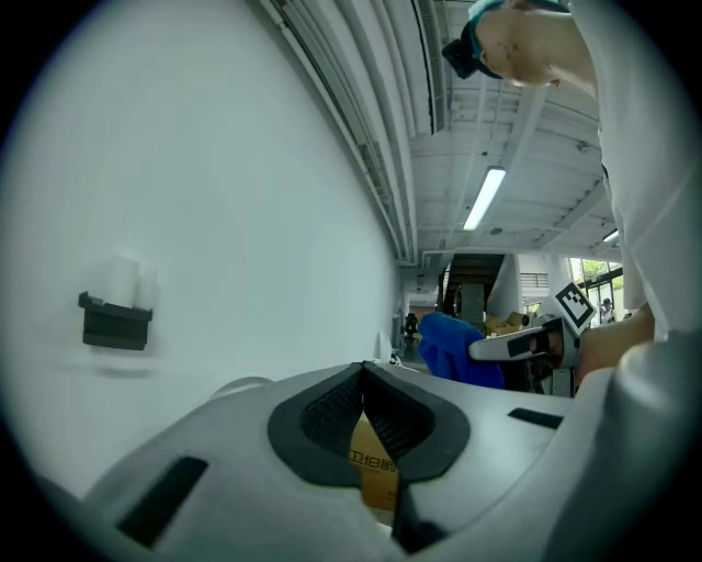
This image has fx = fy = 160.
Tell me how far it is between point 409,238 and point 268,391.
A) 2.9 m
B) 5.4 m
A)
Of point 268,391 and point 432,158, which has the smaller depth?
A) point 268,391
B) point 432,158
A)
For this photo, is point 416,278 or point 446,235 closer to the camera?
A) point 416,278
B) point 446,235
B)
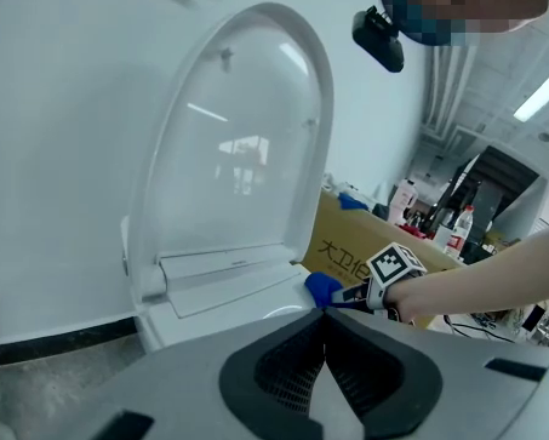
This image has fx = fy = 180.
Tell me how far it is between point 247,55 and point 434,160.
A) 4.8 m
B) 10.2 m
A)
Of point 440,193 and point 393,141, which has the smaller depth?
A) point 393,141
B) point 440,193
A)
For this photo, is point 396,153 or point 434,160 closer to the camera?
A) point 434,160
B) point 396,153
B)
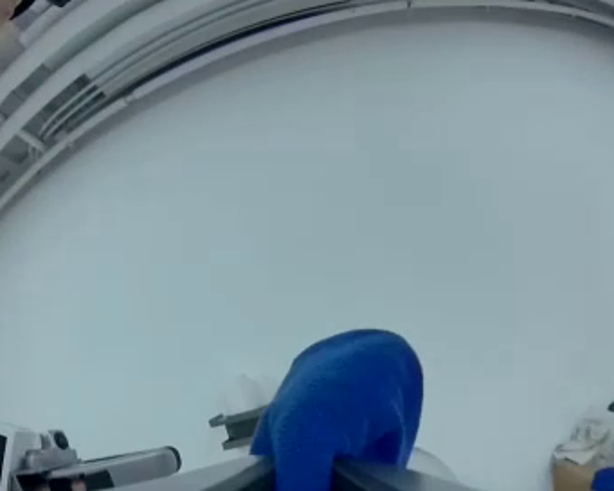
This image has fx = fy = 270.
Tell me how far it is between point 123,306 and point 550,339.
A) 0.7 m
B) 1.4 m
B)
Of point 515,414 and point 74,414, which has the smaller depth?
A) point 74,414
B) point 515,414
B)
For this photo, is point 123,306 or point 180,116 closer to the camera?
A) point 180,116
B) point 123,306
B)
